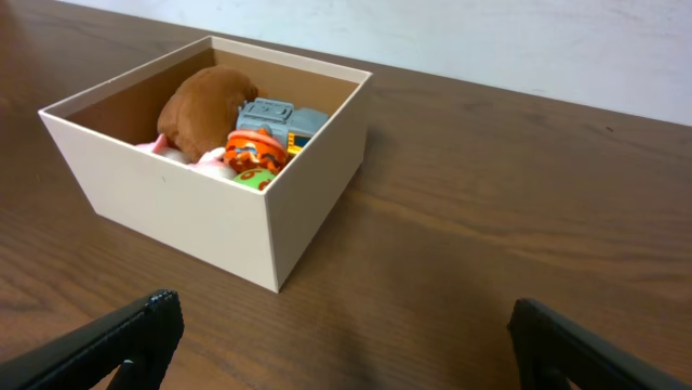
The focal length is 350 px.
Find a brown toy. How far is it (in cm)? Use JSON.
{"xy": [198, 117], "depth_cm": 30.2}
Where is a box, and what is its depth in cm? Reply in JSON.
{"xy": [243, 228], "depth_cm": 22.4}
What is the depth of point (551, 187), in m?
0.38
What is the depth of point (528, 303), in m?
0.09
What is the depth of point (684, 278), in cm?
29.7
